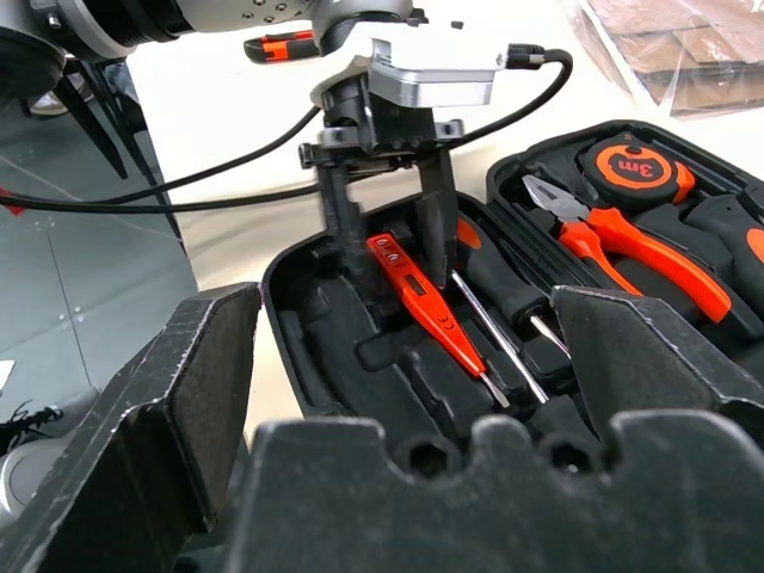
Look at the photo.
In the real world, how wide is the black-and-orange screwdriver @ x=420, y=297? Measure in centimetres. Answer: 1.5 cm
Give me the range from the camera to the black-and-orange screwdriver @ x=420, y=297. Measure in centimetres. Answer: 24.2 cm
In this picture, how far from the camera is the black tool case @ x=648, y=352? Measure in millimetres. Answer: 69 mm
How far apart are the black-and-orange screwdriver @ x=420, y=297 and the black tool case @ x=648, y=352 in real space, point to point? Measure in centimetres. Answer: 17.4 cm
